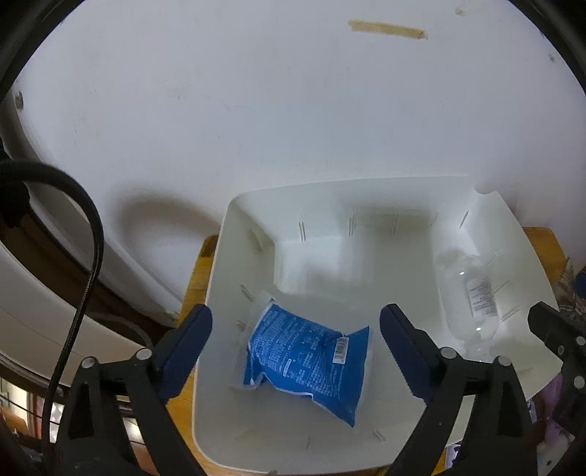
Find the depth of the surface at (453, 245). Answer in metres.
Roughly 0.226 metres.

Please determine how far apart the surface at (319, 413) and the surface at (162, 367) are. Answer in metres.
Around 0.149 metres.

For this image, determine the depth of the surface at (163, 122). Answer in metres.
The camera is 0.201 metres from the surface at (163, 122).

When you look at this picture and think about how far things are from the camera, which would you say is nearer, the surface at (275, 356) or the surface at (160, 156)?
The surface at (275, 356) is closer to the camera.

Tell me which of the surface at (397, 400) and the surface at (162, 367) is more distant from the lens.
The surface at (397, 400) is further.

Judging from the image, how far is the surface at (160, 156) from the surface at (275, 356)? Answer in metres.
Roughly 0.262 metres in a straight line.

